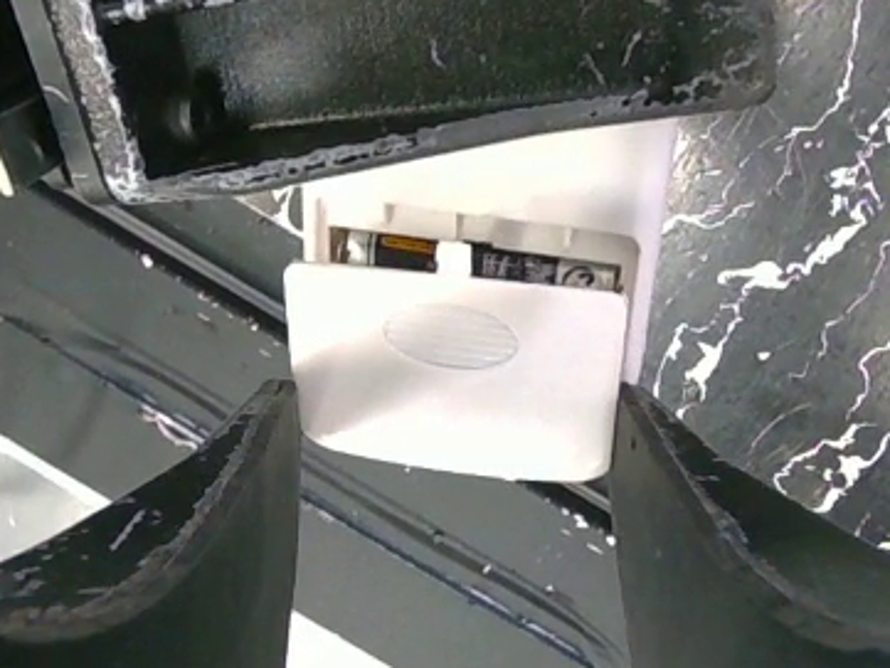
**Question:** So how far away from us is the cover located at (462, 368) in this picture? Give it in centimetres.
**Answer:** I'd estimate 13.7 cm.

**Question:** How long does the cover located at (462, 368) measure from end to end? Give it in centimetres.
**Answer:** 4.7 cm, roughly.

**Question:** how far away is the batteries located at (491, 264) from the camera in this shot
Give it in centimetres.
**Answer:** The camera is 13.5 cm from the batteries located at (491, 264).

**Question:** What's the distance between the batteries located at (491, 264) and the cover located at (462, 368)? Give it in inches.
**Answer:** It comes to 0.6 in.

